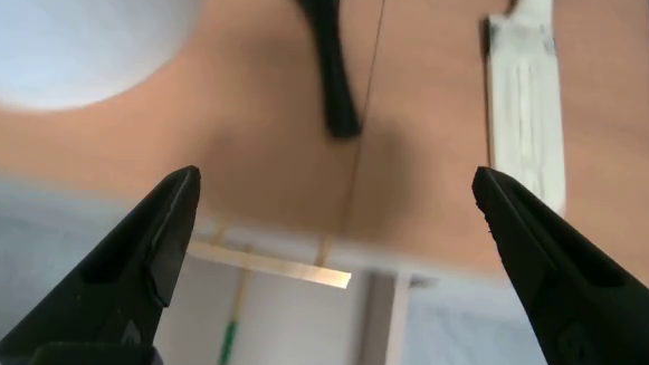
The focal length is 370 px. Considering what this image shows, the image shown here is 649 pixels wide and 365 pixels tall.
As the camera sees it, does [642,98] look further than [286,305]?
No

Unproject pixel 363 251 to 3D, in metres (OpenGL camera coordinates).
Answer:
(0.023, -0.041, -0.215)

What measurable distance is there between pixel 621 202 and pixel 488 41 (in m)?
0.14

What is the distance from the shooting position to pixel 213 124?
0.22 metres

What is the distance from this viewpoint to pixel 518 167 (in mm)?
229

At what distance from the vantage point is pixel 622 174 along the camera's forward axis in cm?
25.2

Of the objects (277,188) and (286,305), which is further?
(286,305)

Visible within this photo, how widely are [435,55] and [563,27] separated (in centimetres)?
11.5

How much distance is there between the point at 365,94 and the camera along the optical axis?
242 millimetres

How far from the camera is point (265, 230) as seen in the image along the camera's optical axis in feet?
0.70

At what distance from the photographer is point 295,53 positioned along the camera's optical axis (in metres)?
0.24

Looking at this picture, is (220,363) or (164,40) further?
(220,363)

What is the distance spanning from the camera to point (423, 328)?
945mm

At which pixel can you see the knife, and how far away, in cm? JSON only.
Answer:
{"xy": [528, 107], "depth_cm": 24.3}

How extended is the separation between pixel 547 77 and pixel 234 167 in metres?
0.22

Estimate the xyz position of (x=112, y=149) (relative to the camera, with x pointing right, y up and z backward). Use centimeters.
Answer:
(-12.3, 1.9, -20.8)

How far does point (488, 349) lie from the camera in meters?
0.95

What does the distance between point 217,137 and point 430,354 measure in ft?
3.01

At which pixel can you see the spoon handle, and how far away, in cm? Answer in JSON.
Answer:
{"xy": [334, 79], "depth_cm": 22.8}
